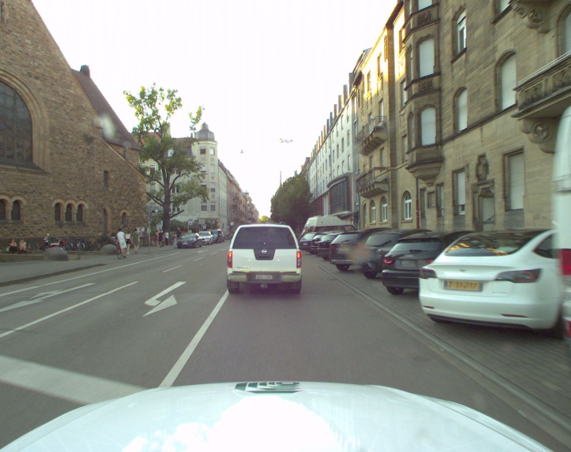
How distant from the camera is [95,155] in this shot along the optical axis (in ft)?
108

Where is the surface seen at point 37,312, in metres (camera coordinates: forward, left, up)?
(7.33, 4.81, -1.66)

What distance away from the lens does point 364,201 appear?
3819cm

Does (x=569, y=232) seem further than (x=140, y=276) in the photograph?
No

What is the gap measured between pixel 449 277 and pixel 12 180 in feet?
98.0

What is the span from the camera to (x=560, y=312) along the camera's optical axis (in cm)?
289

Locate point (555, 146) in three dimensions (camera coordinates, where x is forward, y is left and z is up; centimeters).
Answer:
(284, -184, 53)

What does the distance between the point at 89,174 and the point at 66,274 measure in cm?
1947

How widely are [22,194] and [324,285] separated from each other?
25.4 m

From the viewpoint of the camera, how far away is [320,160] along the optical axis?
71471mm

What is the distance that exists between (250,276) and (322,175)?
61.4 metres

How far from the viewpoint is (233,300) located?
28.7ft

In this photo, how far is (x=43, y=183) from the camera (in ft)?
93.0

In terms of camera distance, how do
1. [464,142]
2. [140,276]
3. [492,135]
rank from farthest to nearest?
[464,142], [492,135], [140,276]

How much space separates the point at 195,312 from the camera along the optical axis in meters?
7.42

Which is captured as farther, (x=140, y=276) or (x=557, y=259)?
(x=140, y=276)

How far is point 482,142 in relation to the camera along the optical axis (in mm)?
17063

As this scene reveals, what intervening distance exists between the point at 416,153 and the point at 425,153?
1.80 feet

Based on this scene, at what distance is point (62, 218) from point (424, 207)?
26.5m

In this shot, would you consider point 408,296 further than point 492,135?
No

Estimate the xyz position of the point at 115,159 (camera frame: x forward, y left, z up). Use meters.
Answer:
(36.31, 16.08, 6.13)

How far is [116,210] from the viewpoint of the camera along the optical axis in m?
36.2

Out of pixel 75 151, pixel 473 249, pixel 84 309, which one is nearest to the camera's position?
pixel 473 249
